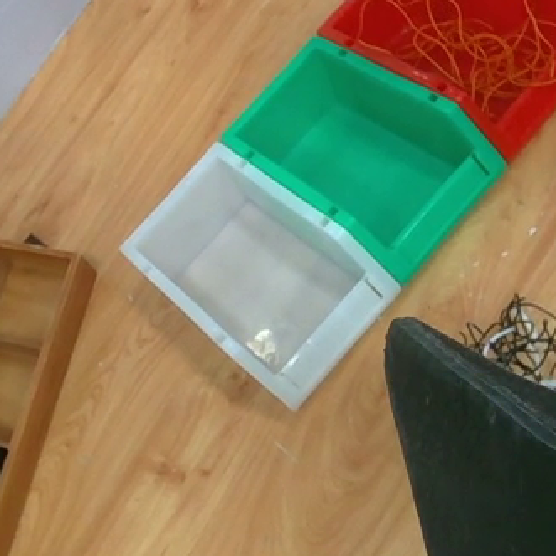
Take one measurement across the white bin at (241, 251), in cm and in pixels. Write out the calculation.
True size ≈ 18.4 cm
Edges: (173, 190), (348, 348)
Apparent size = √((348 − 173)² + (348 − 190)²) = 236 px
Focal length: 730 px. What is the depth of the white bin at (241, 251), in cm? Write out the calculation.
Depth = focal length × true size / apparent size = 730 × 18.4 / 236 = 56.9 cm
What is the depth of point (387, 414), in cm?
52.2
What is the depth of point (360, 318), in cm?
52.5
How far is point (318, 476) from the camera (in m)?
0.524
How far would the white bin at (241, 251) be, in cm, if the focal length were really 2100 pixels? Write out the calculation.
Depth = focal length × true size / apparent size = 2100 × 18.4 / 236 = 163.7 cm
